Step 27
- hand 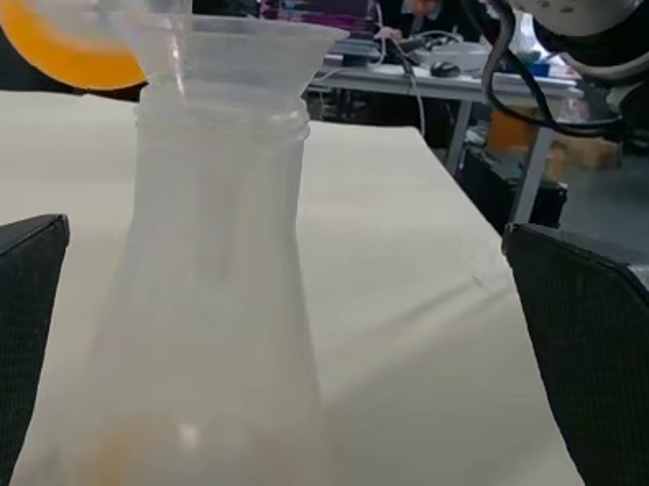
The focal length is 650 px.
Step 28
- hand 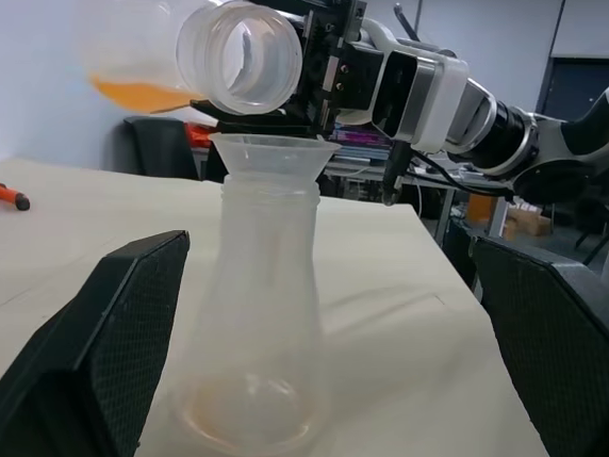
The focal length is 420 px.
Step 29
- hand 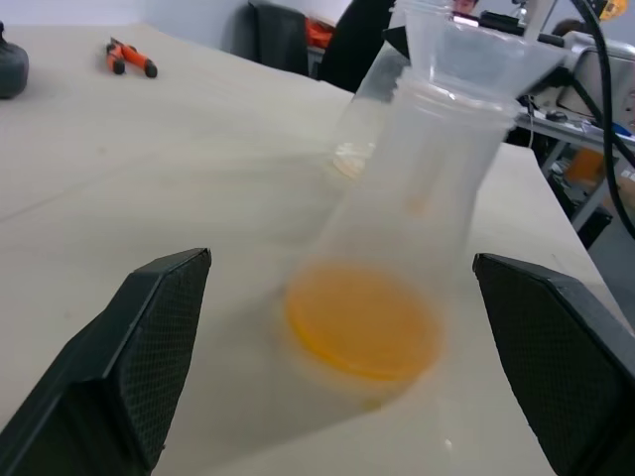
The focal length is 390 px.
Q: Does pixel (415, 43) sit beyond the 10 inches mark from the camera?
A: no
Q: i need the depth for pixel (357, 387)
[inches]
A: 7.4 inches
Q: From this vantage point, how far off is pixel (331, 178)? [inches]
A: 15.6 inches
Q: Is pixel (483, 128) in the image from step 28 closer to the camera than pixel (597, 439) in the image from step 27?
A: no
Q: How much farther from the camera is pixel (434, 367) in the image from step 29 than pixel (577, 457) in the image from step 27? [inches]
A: 4.8 inches
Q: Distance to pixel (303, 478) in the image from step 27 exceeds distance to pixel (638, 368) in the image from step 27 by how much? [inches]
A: 6.2 inches
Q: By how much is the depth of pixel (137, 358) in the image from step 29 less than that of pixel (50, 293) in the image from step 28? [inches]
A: 11.5 inches
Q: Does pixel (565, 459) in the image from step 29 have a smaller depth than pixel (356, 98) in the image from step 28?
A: yes
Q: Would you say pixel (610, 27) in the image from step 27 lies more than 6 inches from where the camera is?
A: yes
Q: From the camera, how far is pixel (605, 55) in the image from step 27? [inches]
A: 13.5 inches
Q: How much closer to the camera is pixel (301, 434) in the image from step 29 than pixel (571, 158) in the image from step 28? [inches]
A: 7.0 inches
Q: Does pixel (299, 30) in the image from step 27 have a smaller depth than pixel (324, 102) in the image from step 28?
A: yes
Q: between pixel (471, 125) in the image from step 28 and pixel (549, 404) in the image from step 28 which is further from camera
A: pixel (471, 125) in the image from step 28
